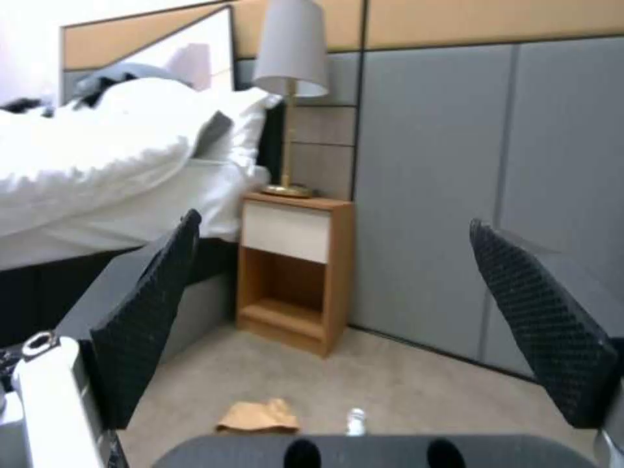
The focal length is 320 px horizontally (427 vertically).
**Which one is closer up, the spot at [334, 390] or the spot at [410, 240]?**
The spot at [334, 390].

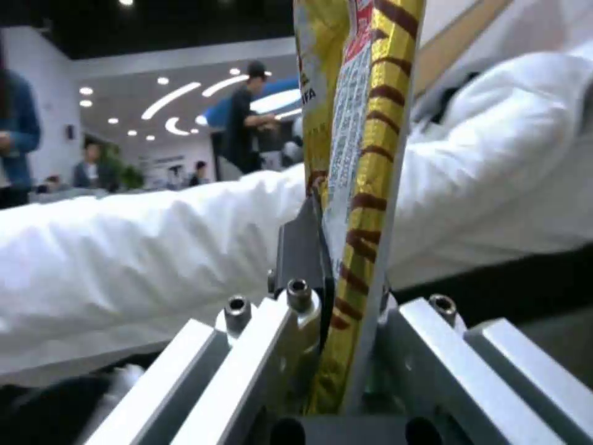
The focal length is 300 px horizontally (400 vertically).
**Which one is closer up, the spot at [550, 61] or the spot at [424, 127]?**
The spot at [550, 61].

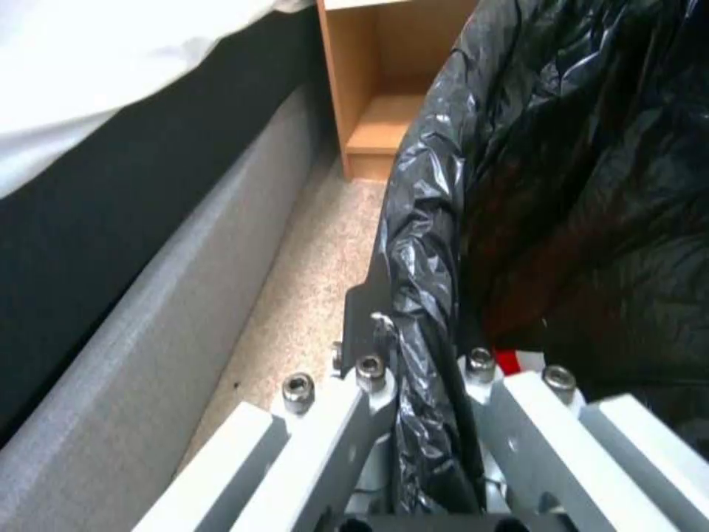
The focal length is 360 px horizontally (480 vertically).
**Which one is closer up, the spot at [423, 258] or the spot at [20, 356]?**
The spot at [423, 258].

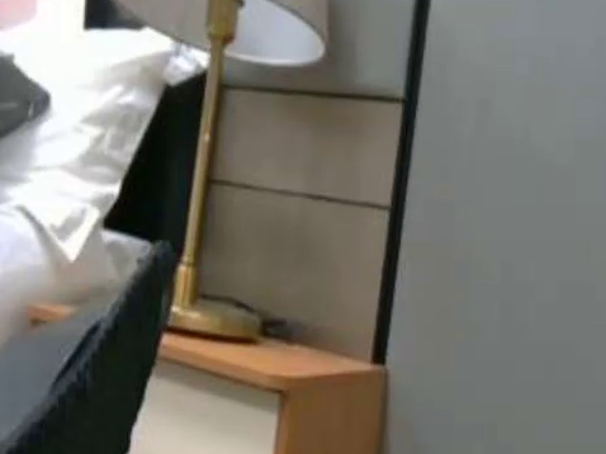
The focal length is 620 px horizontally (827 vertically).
**Which one is closer up, the spot at [555, 410] or the spot at [396, 159]?**
The spot at [555, 410].

